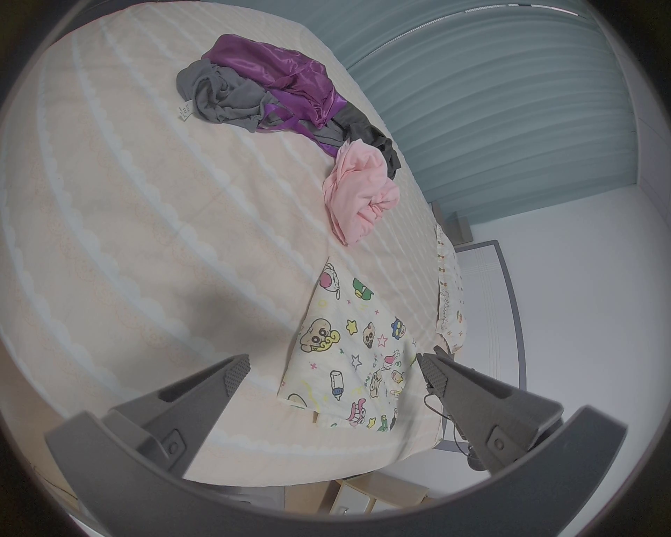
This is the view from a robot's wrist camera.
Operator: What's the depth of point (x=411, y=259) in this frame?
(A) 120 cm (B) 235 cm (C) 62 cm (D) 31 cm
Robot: (C) 62 cm
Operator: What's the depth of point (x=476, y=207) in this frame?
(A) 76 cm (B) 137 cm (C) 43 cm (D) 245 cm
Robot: (B) 137 cm
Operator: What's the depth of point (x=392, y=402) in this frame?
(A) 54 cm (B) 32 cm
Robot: (B) 32 cm
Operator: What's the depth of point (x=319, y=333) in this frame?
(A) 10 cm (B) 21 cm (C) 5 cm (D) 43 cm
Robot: (B) 21 cm
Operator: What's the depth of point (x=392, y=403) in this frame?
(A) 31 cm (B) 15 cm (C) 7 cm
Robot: (A) 31 cm
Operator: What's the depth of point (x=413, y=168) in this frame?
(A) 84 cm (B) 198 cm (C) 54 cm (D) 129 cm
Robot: (D) 129 cm
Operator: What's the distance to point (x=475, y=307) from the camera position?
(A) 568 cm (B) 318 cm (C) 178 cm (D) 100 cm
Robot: (D) 100 cm
